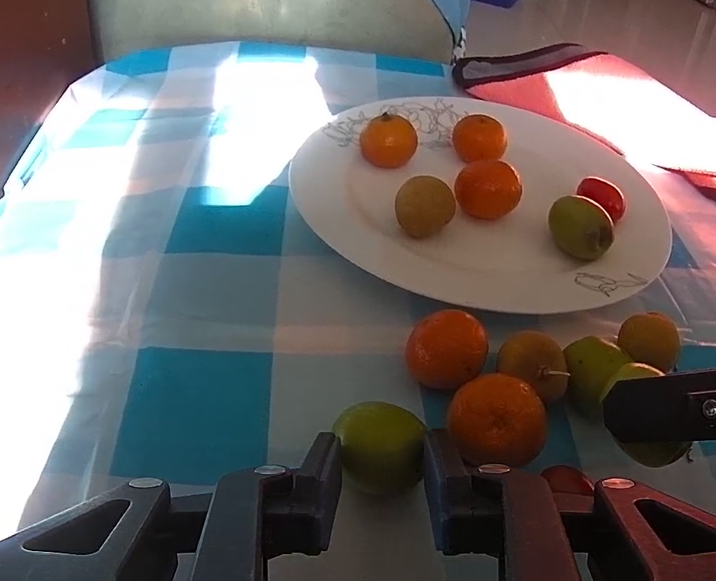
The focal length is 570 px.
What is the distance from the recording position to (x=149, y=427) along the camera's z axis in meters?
0.19

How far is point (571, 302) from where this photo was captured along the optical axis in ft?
0.74

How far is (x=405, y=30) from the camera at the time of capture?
1.440ft

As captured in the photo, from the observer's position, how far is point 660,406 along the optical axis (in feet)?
0.45

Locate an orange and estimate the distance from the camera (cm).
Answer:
(498, 418), 17.5 cm

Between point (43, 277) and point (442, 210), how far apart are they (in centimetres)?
19.4

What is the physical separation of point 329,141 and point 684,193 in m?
0.24

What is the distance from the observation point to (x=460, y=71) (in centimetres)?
43.1

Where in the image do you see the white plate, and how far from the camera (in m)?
(355, 238), 0.254 m

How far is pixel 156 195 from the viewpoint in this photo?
0.29m

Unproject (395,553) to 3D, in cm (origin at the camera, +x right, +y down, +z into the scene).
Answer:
(1.1, 8.3, 16.7)

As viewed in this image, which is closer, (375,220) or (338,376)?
(338,376)

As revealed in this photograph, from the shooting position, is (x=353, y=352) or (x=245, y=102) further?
(x=245, y=102)

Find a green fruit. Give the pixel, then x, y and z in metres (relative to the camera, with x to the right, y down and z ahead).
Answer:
(382, 445), at (0.006, 0.041, 0.149)

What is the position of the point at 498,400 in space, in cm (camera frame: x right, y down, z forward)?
(4.5, 3.6, 17.8)

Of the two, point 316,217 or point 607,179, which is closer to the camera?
point 316,217

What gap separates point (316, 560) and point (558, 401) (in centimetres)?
10.8

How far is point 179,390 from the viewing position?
0.20 m

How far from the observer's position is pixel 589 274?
0.24 metres

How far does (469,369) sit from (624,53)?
1730mm
